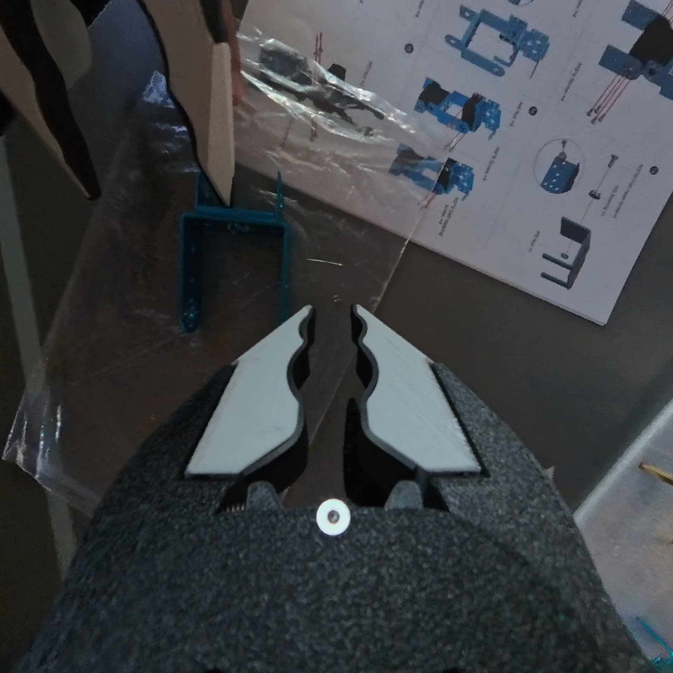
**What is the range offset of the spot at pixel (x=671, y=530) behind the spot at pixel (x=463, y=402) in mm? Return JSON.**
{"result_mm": 130}

